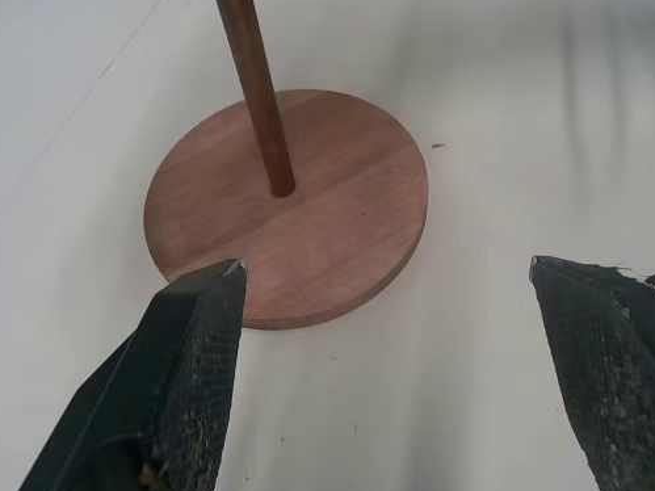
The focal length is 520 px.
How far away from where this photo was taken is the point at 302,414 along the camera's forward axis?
203 millimetres

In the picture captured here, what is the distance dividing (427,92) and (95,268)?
0.199m

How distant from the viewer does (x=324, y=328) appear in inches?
8.72

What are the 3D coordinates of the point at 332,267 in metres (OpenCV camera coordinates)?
(0.003, 0.009, 0.227)

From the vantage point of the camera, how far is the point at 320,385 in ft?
0.683

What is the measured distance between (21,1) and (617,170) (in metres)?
0.455

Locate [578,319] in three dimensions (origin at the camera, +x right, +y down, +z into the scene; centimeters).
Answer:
(4.1, 1.2, 8.3)

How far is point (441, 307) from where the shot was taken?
0.717 feet

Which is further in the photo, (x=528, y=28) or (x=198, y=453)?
(x=528, y=28)

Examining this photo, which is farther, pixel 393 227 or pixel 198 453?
pixel 393 227

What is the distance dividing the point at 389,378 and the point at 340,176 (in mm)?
101

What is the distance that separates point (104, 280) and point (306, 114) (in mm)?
133

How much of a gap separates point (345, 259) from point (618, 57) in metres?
0.204

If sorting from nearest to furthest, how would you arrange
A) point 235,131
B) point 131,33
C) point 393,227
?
point 393,227, point 235,131, point 131,33

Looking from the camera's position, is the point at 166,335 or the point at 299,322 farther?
the point at 299,322

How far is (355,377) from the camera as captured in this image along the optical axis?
208mm

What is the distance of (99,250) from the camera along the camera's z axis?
26.4 centimetres

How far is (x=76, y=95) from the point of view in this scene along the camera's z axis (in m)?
0.337

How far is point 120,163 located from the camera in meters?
0.296

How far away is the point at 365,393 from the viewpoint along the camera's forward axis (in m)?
0.204

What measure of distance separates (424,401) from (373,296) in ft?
0.161

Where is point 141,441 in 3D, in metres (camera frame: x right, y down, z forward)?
(-0.021, 0.022, 0.060)

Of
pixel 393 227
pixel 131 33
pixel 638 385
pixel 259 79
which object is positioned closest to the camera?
pixel 638 385
